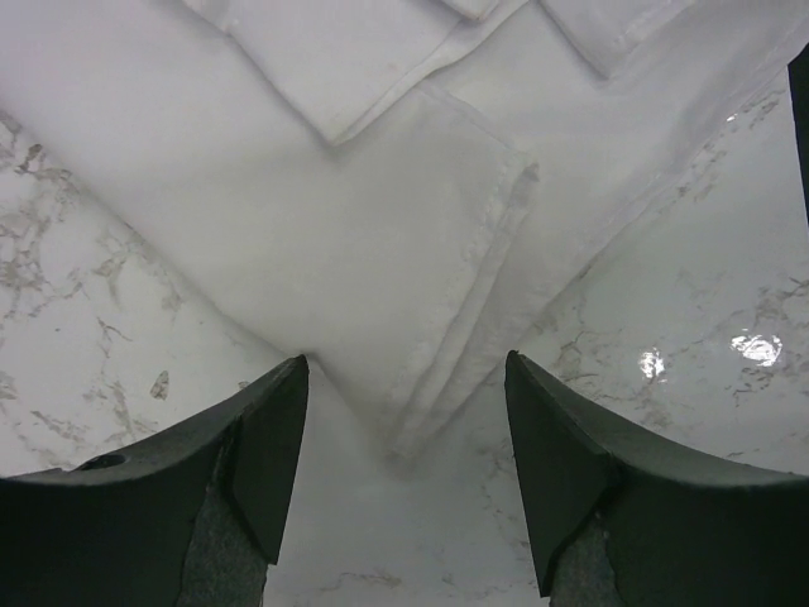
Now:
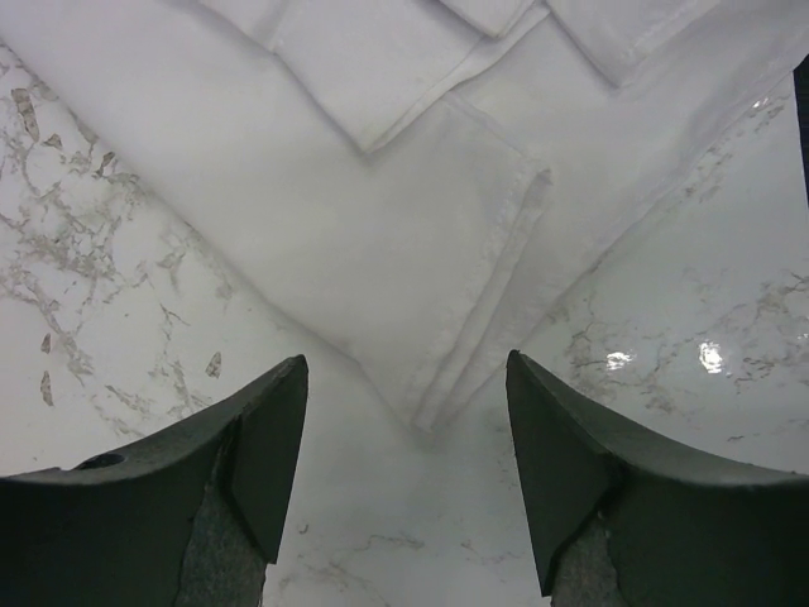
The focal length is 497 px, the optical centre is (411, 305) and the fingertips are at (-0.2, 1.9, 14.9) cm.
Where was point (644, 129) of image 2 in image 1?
[635, 123]
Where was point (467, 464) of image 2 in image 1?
[447, 491]
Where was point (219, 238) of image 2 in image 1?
[165, 241]
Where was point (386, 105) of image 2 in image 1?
[354, 93]
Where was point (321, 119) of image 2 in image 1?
[282, 108]
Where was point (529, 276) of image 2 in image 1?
[514, 282]
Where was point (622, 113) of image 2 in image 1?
[611, 105]
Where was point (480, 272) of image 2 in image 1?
[463, 277]
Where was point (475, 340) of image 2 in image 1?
[457, 353]
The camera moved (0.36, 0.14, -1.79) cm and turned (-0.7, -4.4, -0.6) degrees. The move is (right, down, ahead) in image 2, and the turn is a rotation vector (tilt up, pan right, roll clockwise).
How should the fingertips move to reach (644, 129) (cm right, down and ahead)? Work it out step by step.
Match in image 1: (635, 123)
Lens distortion: small
Without the rotation = (635, 123) rotated by (0.7, 4.4, 0.6) degrees = (686, 111)
Disparity in x = 686 − 644 = 42 px
Pixels from centre = 686 − 411 = 275 px
Depth = (focal length × move right − pixels from centre × move ahead) ÷ disparity = (497 × 0.36 − 275 × (-1.79)) ÷ 42 = (178.92 − (-492.25)) ÷ 42 = 671.17 ÷ 42 = 16.0 cm
Right of the camera = (x − centre x) × depth ÷ focal length = (644 − 411) × 16.0 ÷ 497 = 7.5 cm
Down from the camera = (y − centre y) × depth ÷ focal length = (129 − 305) × 16.0 ÷ 497 = -5.7 cm
Offset = (right, down, depth) − fingertips = (7.5, -5.7, 16.0) − (-0.2, 1.9, 14.9) = (7.7, -7.6, 1.1) cm
Between the fingers? no
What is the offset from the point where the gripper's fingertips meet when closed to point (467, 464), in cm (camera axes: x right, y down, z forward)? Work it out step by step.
Match in image 1: (447, 491)
Lens distortion: small
Without the rotation = (447, 491) rotated by (0.7, 4.4, 0.6) degrees = (483, 486)
Disparity in y = 486 − 464 = 22 px
Pixels from centre = 486 − 305 = 181 px
Depth = (focal length × move down − pixels from centre × move ahead) ÷ disparity = (497 × 0.14 − 181 × (-1.79)) ÷ 22 = (69.58 − (-323.99)) ÷ 22 = 393.57 ÷ 22 = 17.9 cm
Right of the camera = (x − centre x) × depth ÷ focal length = (467 − 411) × 17.9 ÷ 497 = 2.0 cm
Down from the camera = (y − centre y) × depth ÷ focal length = (464 − 305) × 17.9 ÷ 497 = 5.7 cm
Offset = (right, down, depth) − fingertips = (2.0, 5.7, 17.9) − (-0.2, 1.9, 14.9) = (2.2, 3.8, 3.0) cm
Between the fingers? no
